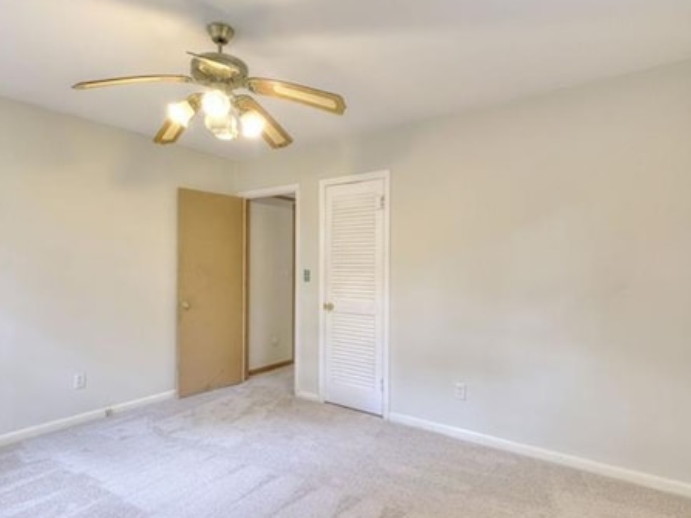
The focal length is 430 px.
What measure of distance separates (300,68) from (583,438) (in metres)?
2.84

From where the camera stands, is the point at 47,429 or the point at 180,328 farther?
the point at 180,328

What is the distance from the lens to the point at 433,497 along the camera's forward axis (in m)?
2.35

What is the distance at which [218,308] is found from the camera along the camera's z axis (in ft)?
14.1

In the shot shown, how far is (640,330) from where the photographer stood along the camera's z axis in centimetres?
260

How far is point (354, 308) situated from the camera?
12.4 ft

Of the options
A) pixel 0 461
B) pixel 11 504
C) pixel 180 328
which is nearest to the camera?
pixel 11 504

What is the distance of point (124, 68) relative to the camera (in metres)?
2.42

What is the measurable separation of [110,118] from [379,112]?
2.11m

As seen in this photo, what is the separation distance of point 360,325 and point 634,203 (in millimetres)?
2107

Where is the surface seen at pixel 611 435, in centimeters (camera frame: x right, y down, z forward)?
(158, 106, 266)

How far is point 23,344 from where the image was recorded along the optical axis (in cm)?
288

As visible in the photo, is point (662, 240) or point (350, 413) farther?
point (350, 413)

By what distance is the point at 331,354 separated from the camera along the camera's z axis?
3.91 meters

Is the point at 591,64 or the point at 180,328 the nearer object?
the point at 591,64

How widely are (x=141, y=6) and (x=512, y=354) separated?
2945 millimetres

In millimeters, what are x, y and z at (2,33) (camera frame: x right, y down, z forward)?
(-1741, -1140, 2049)

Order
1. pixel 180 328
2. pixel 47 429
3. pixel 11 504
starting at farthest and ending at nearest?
pixel 180 328, pixel 47 429, pixel 11 504

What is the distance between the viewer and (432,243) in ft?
11.0

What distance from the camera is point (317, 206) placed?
399 cm

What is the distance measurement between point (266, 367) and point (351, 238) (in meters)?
2.26

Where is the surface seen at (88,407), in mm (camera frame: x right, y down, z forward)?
(-2090, 1206, 3255)

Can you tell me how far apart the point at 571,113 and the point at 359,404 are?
8.84ft
